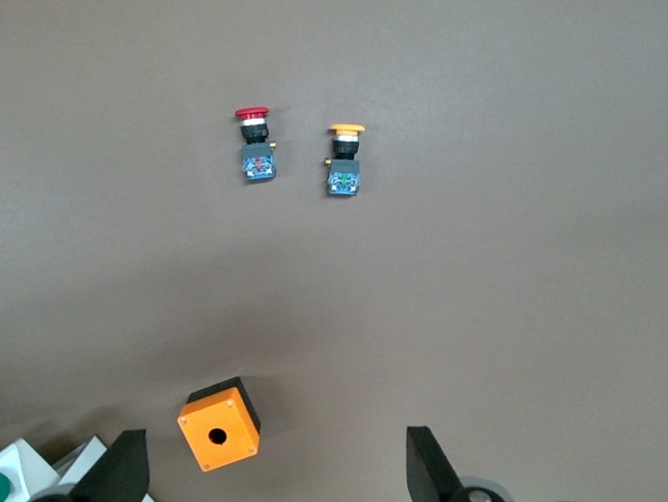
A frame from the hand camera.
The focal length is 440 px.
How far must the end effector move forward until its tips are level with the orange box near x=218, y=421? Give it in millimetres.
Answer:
337 mm or so.
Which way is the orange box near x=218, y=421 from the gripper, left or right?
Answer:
I'd say left.
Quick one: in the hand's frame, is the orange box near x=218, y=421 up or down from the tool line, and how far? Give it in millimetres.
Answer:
Move the gripper 151 mm down.
